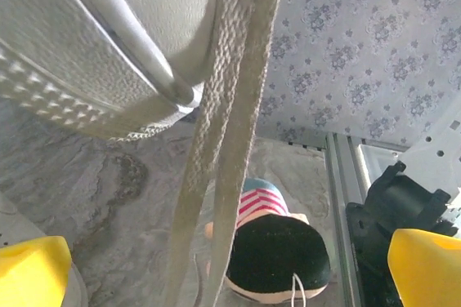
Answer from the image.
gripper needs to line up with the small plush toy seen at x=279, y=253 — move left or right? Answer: right
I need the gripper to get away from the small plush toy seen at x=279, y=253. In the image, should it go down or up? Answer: up
